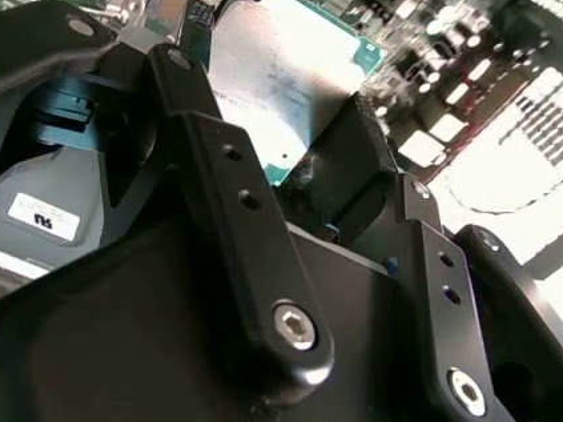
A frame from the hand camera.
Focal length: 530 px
Distance between the spot at pixel (515, 32) and the spot at pixel (198, 179) please
(A) 0.508 meters
(B) 0.282 meters
Answer:
B
Compute the norm of the vector from the spot at pixel (382, 402) to the spot at pixel (505, 37).
(A) 0.288 meters
(B) 0.482 meters
Answer:
A
Estimate the camera's range to the spot at pixel (234, 1).
(A) 0.191 meters
(B) 0.133 meters
Answer:
B
I want the one farther from the camera, the spot at pixel (505, 37) or the spot at pixel (382, 402).
(A) the spot at pixel (505, 37)
(B) the spot at pixel (382, 402)
Answer:
A
